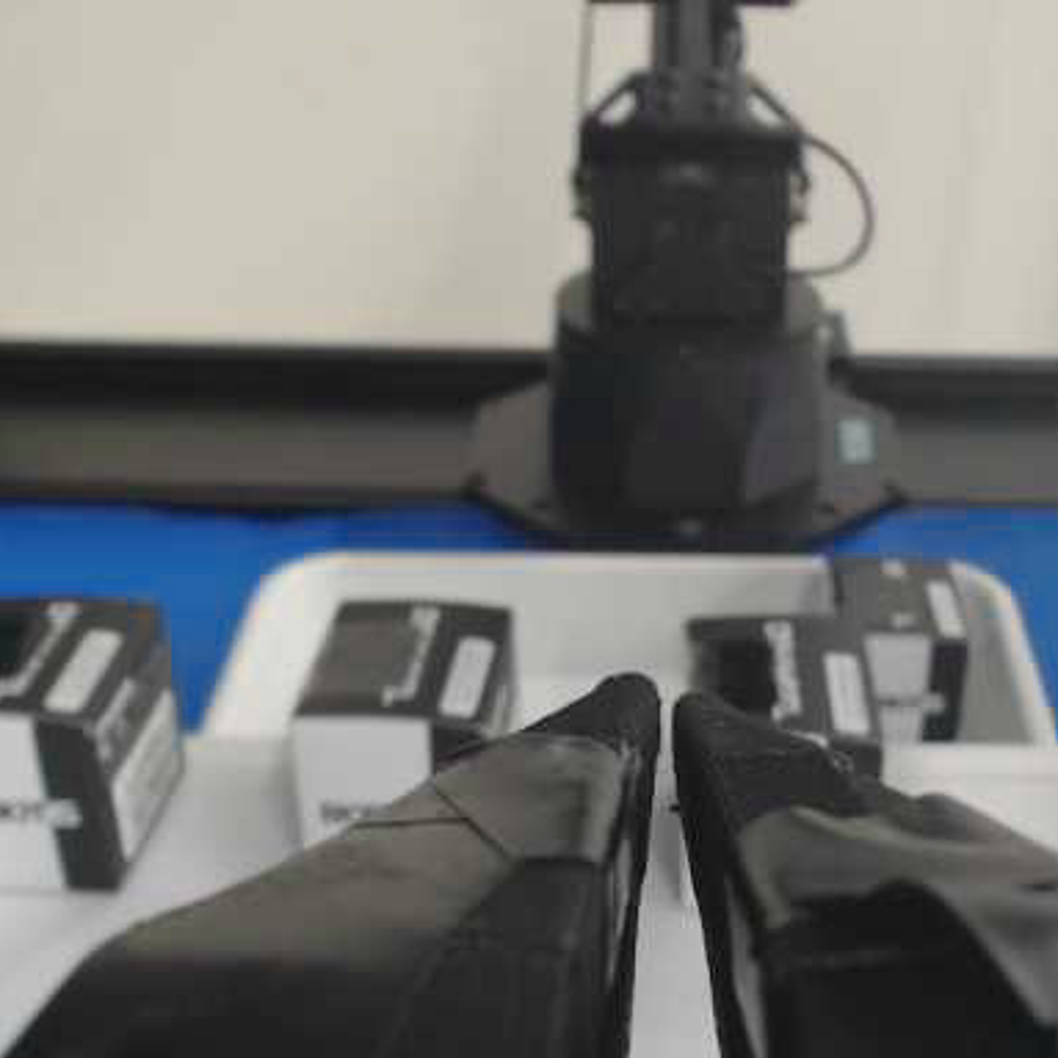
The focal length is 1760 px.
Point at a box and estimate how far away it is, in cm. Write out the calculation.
Position in the image: (42, 733)
Opposite edges: (40, 600), (40, 888)
Apparent size = 888 - 600 = 288 px
True size ~ 7.8 cm
Distance from the camera = focal length * true size / apparent size = 1760 * 7.8 / 288 = 47.7 cm
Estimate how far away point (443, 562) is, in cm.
70.7
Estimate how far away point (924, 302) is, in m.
1.62
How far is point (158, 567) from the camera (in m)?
0.77
